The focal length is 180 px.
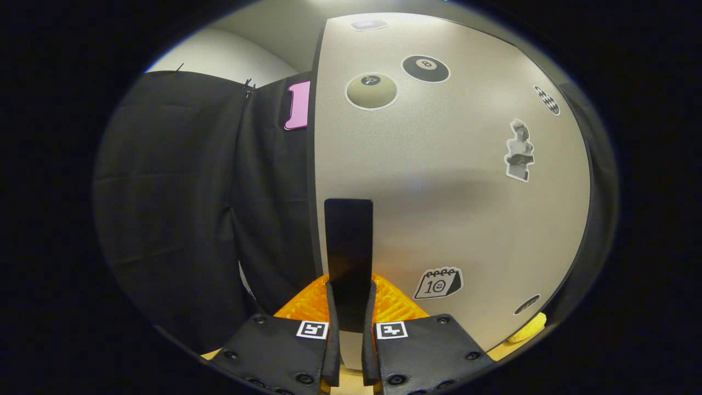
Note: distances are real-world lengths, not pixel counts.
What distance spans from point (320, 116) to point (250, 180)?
111.4cm

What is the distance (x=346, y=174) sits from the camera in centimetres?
14.1

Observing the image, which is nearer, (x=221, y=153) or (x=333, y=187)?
(x=333, y=187)

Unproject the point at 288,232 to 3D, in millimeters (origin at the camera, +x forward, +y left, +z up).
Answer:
(1044, 401, -220)

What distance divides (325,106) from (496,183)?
0.170 meters

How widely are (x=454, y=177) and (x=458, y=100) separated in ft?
0.260

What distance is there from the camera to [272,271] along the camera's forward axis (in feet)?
3.558

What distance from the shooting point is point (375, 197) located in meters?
0.136

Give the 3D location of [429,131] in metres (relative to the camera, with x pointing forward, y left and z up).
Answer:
(0.119, -0.061, 0.062)

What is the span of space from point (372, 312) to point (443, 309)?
0.115 meters

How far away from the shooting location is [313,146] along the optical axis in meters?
0.146

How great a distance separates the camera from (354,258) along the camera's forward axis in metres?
0.107

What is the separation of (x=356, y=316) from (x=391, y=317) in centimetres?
5.0

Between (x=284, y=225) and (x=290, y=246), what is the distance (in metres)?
0.161

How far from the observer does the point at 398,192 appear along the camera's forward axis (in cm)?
13.1

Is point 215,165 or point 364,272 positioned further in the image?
point 215,165

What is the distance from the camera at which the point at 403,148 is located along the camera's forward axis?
12.6 cm

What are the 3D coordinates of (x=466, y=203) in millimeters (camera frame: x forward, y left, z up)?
(117, -90, -2)

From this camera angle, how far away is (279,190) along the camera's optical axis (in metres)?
1.021

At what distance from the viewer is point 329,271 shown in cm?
11.2

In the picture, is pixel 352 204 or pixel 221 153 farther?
pixel 221 153
